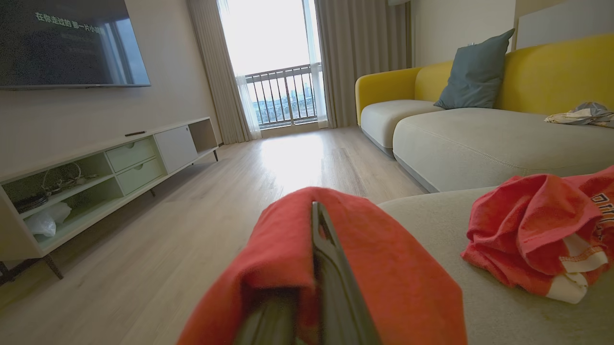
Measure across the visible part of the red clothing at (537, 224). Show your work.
True size ≈ 12.0 cm
Edges: (537, 174), (537, 293)
Size in pixels = 293 - 174 = 119 px
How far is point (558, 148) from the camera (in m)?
0.639
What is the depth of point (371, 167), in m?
1.722
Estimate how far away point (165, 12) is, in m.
2.561
